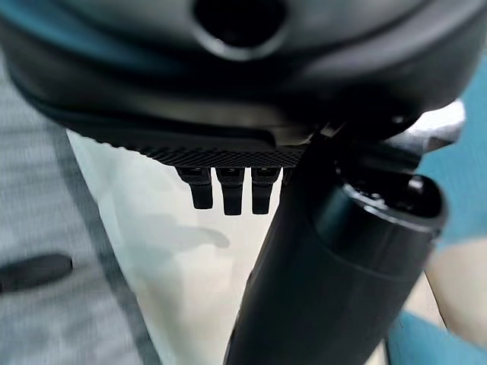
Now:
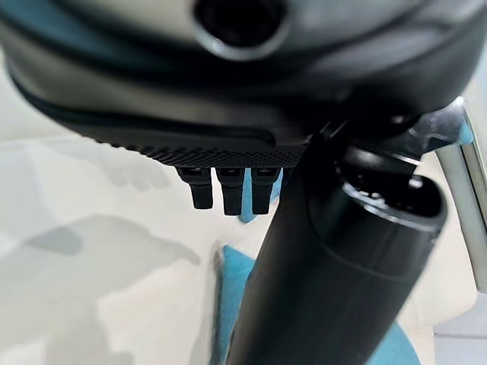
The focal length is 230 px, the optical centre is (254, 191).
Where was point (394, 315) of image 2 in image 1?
on the gripper
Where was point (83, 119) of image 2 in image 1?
on the gripper
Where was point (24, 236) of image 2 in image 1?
out of view
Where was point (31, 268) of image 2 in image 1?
out of view
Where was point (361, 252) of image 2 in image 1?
on the gripper
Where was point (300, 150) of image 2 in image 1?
on the gripper
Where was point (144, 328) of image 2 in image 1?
out of view
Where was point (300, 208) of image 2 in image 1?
on the gripper
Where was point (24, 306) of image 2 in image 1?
out of view
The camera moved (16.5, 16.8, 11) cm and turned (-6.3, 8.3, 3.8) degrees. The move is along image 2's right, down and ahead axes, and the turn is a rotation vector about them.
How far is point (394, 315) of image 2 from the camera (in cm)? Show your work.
In image 1: it moves with the camera, so can't triangulate
Depth by eye ~ 6.7 cm
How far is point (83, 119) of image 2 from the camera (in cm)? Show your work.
In image 1: it moves with the camera, so can't triangulate
Depth by eye ~ 6.1 cm
